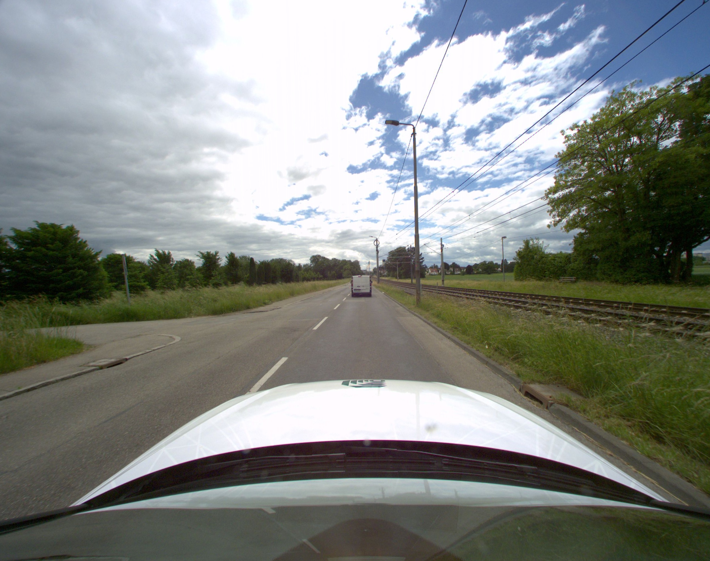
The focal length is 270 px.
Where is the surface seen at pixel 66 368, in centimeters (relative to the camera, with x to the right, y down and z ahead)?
(-586, 176, 530)

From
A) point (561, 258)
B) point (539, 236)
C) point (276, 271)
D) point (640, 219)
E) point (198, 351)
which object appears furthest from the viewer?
point (276, 271)

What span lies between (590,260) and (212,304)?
33.8 m

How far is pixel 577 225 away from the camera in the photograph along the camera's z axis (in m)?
24.7

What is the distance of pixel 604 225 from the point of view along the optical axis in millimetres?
25697

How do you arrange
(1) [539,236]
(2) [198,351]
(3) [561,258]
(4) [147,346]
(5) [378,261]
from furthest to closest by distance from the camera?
(5) [378,261] → (1) [539,236] → (3) [561,258] → (4) [147,346] → (2) [198,351]

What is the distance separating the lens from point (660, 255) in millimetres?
22584

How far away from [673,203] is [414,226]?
1918 centimetres

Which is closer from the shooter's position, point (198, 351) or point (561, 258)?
point (198, 351)

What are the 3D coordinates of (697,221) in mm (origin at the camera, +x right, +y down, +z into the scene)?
(22589, -3787, 17791)

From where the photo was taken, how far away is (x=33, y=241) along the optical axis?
12.7 meters

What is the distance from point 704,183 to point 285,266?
45.5 meters

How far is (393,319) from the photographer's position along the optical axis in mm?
10190

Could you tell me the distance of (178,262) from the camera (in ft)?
104

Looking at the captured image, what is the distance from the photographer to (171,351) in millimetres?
6513

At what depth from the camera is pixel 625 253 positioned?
21.0m

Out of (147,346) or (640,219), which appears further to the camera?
(640,219)

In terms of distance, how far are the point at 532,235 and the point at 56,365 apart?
135ft

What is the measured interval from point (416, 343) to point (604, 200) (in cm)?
2975

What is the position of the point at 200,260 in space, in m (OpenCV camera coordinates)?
(-17.05, -2.00, 28.50)

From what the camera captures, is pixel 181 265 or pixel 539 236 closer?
pixel 181 265

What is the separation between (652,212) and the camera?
19.3 m

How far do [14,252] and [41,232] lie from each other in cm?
127
